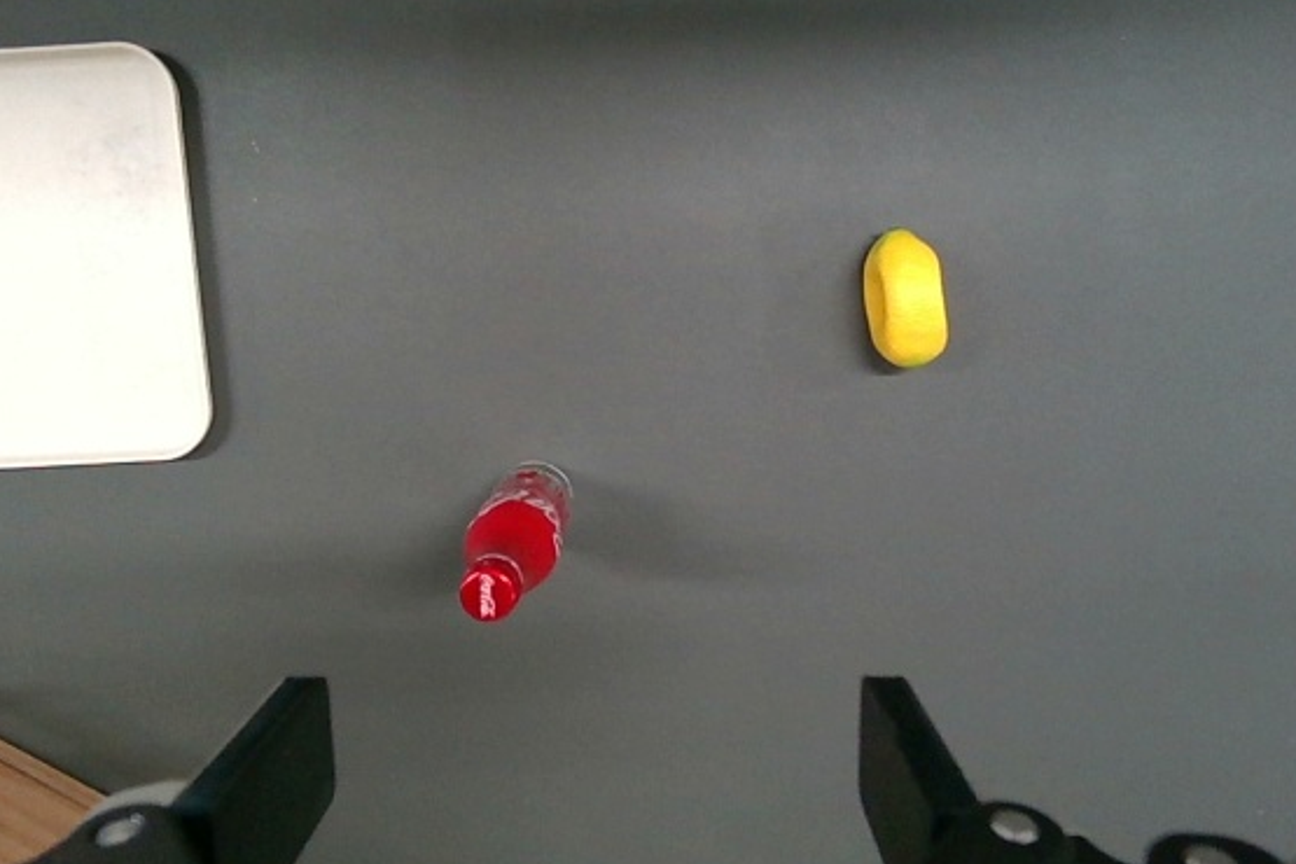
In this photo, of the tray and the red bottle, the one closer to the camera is the red bottle.
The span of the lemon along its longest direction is 9 centimetres.
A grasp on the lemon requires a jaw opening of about 5 centimetres.
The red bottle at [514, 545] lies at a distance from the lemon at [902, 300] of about 27 centimetres.
